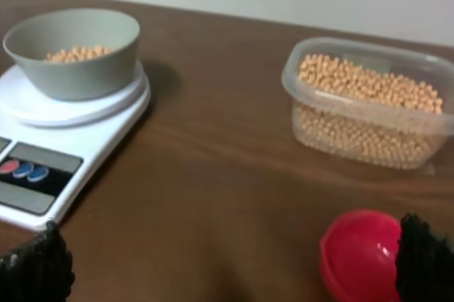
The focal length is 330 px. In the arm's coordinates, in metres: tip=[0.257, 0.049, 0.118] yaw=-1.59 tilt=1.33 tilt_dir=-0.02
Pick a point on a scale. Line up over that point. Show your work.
Scale: pixel (9, 160)
Spot straight below the gripper: below the image
Gap right in the image ≈ -0.185 m
Gap up in the image ≈ 0.152 m
Image right, in the arm's axes = (cos(yaw), sin(yaw)) = (cos(-1.59), sin(-1.59)) = (-0.019, -1.000)
Image up, in the arm's axes = (-sin(yaw), cos(yaw)) = (1.000, -0.019)
Move = gap right · image right + gap up · image up = -0.185 · (-0.019, -1.000) + 0.152 · (1.000, -0.019) = (0.156, 0.182) m
Goal = tip + move = (0.257, 0.049) + (0.156, 0.182) = (0.413, 0.231) m
Length of the move = √(0.156² + 0.182²) = 0.240 m
Lined up already (within 0.02 m)? 0.240 ≥ 0.02, so no
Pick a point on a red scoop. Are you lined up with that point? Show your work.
Red scoop: pixel (363, 234)
Spot straight below the gripper: below the image
Gap right in the image ≈ 0.093 m
Gap up in the image ≈ 0.083 m
Image right, in the arm's axes = (cos(yaw), sin(yaw)) = (cos(-1.59), sin(-1.59)) = (-0.019, -1.000)
Image up, in the arm's axes = (-sin(yaw), cos(yaw)) = (1.000, -0.019)
Move = gap right · image right + gap up · image up = 0.093 · (-0.019, -1.000) + 0.083 · (1.000, -0.019) = (0.081, -0.095) m
Goal = tip + move = (0.257, 0.049) + (0.081, -0.095) = (0.338, -0.046) m
Length of the move = √(0.081² + (-0.095)²) = 0.125 m
Lined up (within 0.02 m)? 0.125 ≥ 0.02, so no
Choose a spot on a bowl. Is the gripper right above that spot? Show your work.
Bowl: pixel (74, 81)
Spot straight below the gripper: below the image
Gap right in the image ≈ -0.129 m
Gap up in the image ≈ 0.193 m
Image right, in the arm's axes = (cos(yaw), sin(yaw)) = (cos(-1.59), sin(-1.59)) = (-0.019, -1.000)
Image up, in the arm's axes = (-sin(yaw), cos(yaw)) = (1.000, -0.019)
Move = gap right · image right + gap up · image up = -0.129 · (-0.019, -1.000) + 0.193 · (1.000, -0.019) = (0.195, 0.125) m
Goal = tip + move = (0.257, 0.049) + (0.195, 0.125) = (0.452, 0.174) m
Length of the move = √(0.195² + 0.125²) = 0.232 m
Lined up (within 0.02 m)? 0.232 ≥ 0.02, so no
